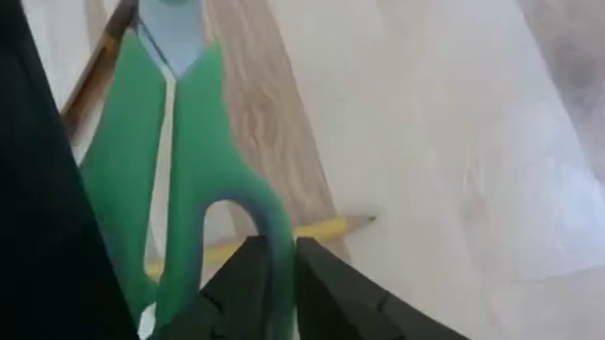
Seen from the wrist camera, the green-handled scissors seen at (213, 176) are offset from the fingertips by 0.016 meters to the left.
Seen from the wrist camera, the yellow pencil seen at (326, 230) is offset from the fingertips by 0.026 meters to the right.
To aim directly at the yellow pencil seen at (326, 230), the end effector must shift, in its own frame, down.
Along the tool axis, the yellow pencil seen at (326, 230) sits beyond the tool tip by 0.070 meters.
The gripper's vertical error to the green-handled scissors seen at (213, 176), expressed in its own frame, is 0.018 meters up.
